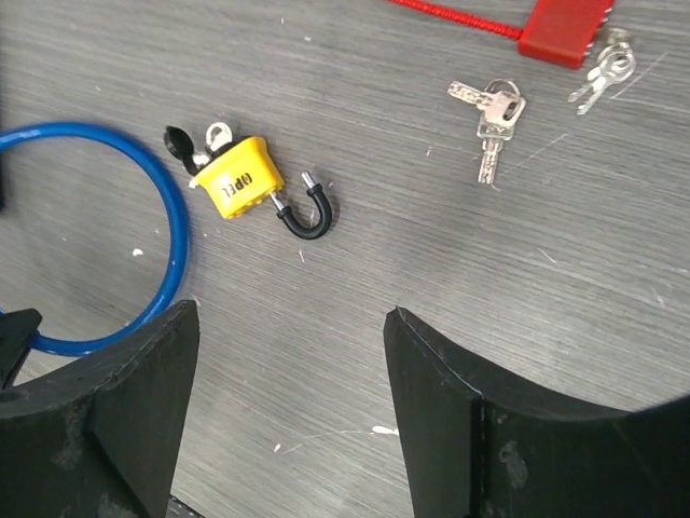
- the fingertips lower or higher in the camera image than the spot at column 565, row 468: higher
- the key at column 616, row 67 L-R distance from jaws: right by 15.7 centimetres
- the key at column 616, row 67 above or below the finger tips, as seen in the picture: above
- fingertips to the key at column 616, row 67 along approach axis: 13.5 centimetres
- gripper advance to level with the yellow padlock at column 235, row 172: 14.7 centimetres
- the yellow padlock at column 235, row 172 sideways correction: left by 3.8 centimetres
